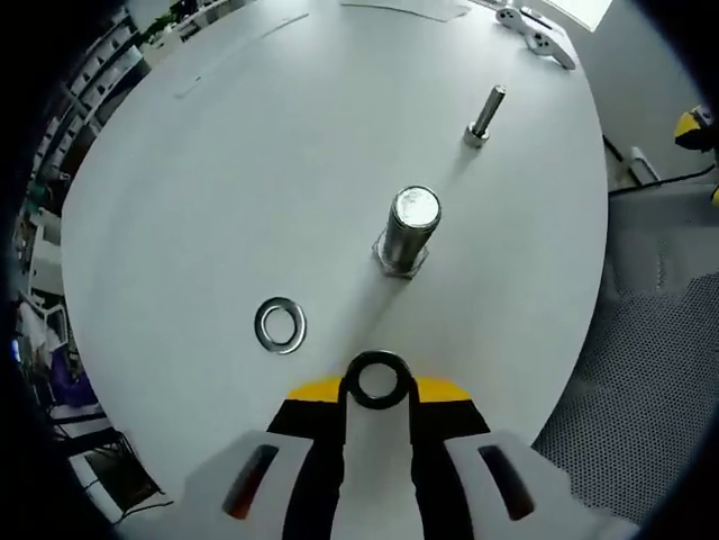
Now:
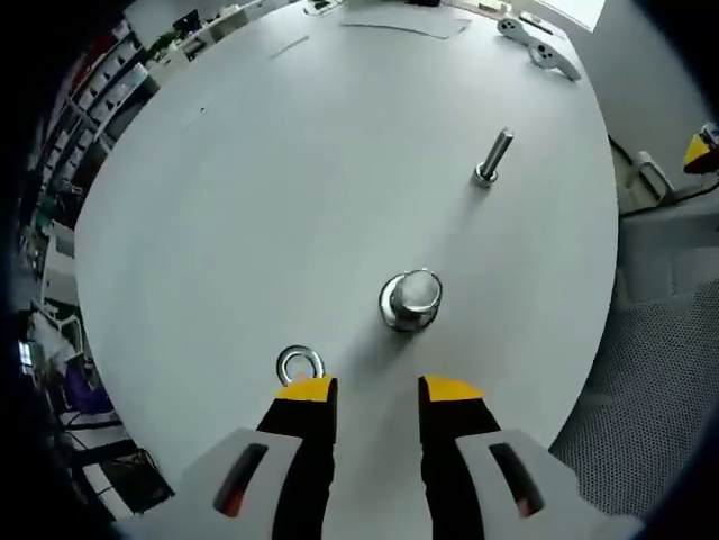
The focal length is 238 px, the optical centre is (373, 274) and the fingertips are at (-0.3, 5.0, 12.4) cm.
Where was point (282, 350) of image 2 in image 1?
[261, 304]
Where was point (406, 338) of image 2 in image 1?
[398, 287]
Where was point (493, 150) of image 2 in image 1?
[485, 107]
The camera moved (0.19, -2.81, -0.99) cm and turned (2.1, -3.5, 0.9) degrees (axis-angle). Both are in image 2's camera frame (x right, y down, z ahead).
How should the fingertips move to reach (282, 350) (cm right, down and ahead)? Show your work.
In image 1: (261, 304)
Lens distortion: too large to triangulate
Estimated depth ≈ 15.5 cm
Right of the camera ≈ -6.5 cm
Down from the camera ≈ 5.4 cm
From the fingertips = (right, down, depth) − fingertips = (-6.5, 5.4, 15.5) − (-0.3, 5.0, 12.4) = (-6.2, 0.4, 3.1) cm
Is that point where the fingertips would close? no
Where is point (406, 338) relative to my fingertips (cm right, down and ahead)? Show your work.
In image 1: (398, 287)
Lens distortion: small
Without the rotation = (398, 287) rotated by (-2.1, 3.5, -0.9) degrees = (413, 295)
Parallax in y = 295 − 338 = -43 px
Pixels from centre = 295 − 274 = 21 px
Depth = (focal length × move down − pixels from centre × move ahead) / parallax = (238 × (-2.81) − 21 × (-0.99)) / (-43) = (-668.78 − (-20.79)) / (-43) = -647.99 / (-43) = 15.1 cm
Right of the camera ≈ 2.2 cm
Down from the camera ≈ 4.2 cm
From the fingertips = (right, down, depth) − fingertips = (2.2, 4.2, 15.1) − (-0.3, 5.0, 12.4) = (2.5, -0.8, 2.7) cm
Is that point where the fingertips would close? no
